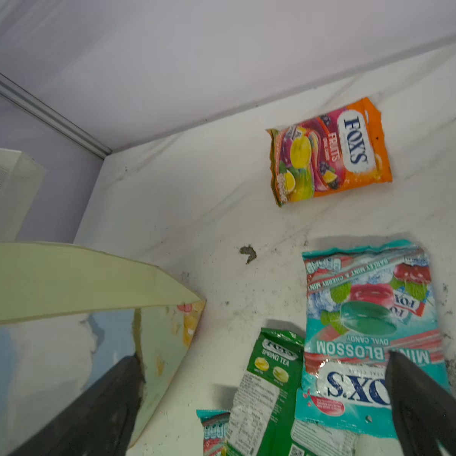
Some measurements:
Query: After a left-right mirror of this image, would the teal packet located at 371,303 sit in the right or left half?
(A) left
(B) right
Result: A
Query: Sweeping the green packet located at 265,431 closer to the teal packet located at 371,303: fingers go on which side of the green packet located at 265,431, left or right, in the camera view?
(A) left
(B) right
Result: A
